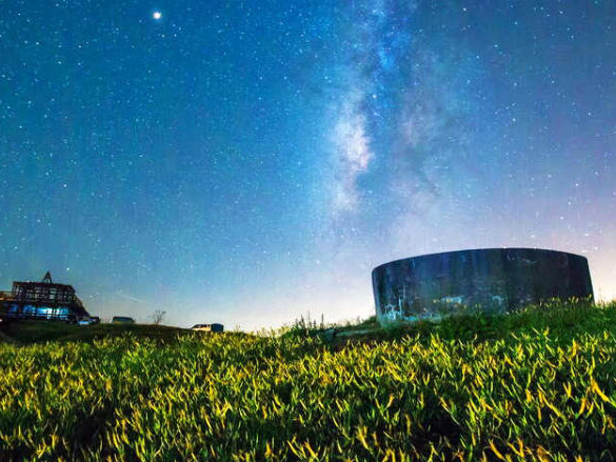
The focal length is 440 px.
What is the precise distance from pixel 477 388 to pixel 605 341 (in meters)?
1.85

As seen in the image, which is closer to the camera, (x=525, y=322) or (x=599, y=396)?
(x=599, y=396)

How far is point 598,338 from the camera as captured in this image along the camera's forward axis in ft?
15.5

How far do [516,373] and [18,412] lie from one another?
14.8 feet

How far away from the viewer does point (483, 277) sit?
11.4 metres

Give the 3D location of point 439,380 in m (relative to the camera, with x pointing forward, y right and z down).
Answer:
(3.71, 1.04, 1.20)

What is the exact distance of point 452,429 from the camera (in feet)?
10.1

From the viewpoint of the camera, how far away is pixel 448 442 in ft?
8.31

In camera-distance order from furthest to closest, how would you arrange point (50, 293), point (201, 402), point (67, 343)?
point (50, 293), point (67, 343), point (201, 402)

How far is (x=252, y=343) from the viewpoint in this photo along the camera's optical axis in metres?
7.76

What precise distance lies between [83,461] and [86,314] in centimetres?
3961

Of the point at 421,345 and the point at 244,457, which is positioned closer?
the point at 244,457

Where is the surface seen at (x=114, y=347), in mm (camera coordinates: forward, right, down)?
(8773, -3939, 2376)

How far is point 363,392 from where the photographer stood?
12.3 ft

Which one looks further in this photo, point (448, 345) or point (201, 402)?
point (448, 345)

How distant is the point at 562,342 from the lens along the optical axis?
17.1ft

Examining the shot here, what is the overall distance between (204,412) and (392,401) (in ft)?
4.85

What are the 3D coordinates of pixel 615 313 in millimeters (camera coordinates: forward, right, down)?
(7240, 4651, 1251)

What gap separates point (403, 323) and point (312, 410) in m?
7.26

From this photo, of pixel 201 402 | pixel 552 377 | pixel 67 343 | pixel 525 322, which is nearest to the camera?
pixel 552 377

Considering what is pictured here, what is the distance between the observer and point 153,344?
899 centimetres

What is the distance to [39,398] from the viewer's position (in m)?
4.52

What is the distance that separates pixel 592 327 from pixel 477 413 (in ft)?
14.6
